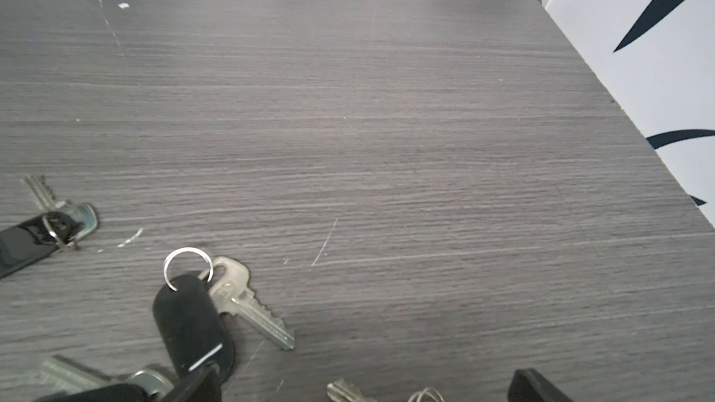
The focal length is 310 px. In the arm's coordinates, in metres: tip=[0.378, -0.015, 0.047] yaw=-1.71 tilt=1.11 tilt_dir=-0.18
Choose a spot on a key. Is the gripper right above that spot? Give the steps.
Key: pixel (234, 298)
Where the gripper would land: (368, 401)
Offset right in the picture ≈ -0.063 m
Offset up in the picture ≈ 0.038 m
Picture right, in the arm's axes = (cos(yaw), sin(yaw)) = (cos(-1.71), sin(-1.71)) = (-0.139, -0.990)
Picture up, in the arm's axes = (-sin(yaw), cos(yaw)) = (0.990, -0.139)
Move = offset right × picture right + offset up × picture up = -0.063 × (-0.139, -0.990) + 0.038 × (0.990, -0.139) = (0.046, 0.057) m
Target = tip + move = (0.378, -0.015) + (0.046, 0.057) = (0.424, 0.042) m
Length of the move = √(0.046² + 0.057²) = 0.073 m
Lined up (within 0.02 m)? 0.073 ≥ 0.02, so no
